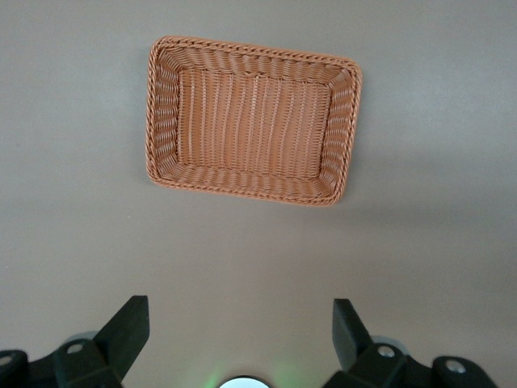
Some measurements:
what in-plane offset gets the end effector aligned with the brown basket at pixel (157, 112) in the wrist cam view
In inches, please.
Left by 6.5 in, then up by 6.8 in.

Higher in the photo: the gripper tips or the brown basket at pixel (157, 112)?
The brown basket at pixel (157, 112).

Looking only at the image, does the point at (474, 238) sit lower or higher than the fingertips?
Higher.

